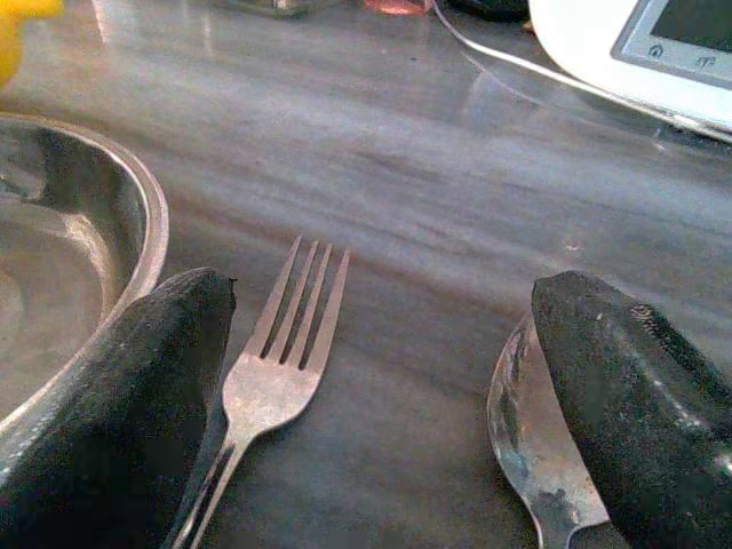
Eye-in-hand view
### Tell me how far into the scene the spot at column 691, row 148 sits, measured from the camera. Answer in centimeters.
26.3 cm

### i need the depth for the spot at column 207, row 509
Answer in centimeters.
10.0 cm

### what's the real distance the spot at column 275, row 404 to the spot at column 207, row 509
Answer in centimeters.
2.8 cm

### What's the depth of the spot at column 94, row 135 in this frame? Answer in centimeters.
15.7 cm

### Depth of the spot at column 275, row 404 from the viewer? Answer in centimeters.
11.9 cm

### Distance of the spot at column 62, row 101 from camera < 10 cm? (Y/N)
N

